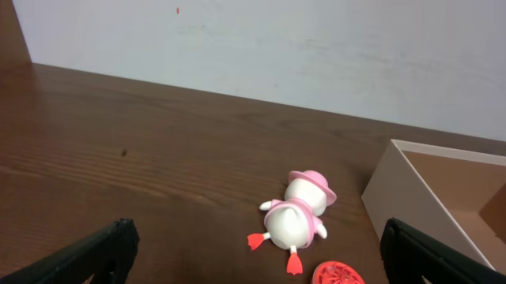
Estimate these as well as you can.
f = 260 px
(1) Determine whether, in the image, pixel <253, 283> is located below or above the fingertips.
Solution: below
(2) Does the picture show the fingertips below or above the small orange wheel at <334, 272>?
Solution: above
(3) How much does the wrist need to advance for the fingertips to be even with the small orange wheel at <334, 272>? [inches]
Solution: 3.7
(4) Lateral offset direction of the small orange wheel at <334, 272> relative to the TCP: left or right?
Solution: right
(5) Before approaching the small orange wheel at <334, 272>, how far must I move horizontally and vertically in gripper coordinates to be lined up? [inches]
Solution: 3.0 right, then 5.8 down
